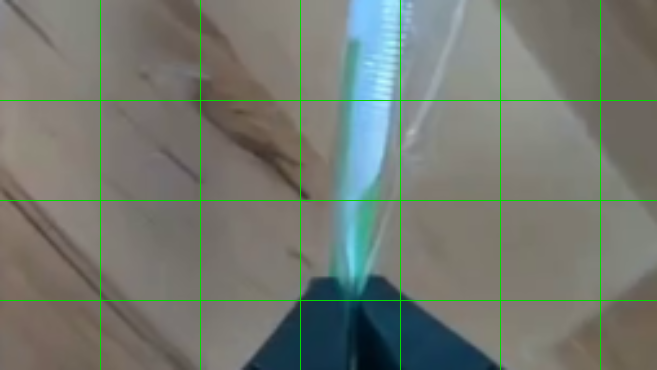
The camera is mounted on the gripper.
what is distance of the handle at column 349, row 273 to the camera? 4.1 inches.
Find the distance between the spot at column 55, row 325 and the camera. 5.2 inches.
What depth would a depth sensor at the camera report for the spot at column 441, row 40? 5.2 inches.
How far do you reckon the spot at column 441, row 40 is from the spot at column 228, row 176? 1.9 inches.
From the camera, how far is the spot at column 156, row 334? 5.3 inches.
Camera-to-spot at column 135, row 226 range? 5.2 inches.
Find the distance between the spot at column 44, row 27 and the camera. 5.0 inches.
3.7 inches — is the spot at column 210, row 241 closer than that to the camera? No.
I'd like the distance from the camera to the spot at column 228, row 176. 5.2 inches.
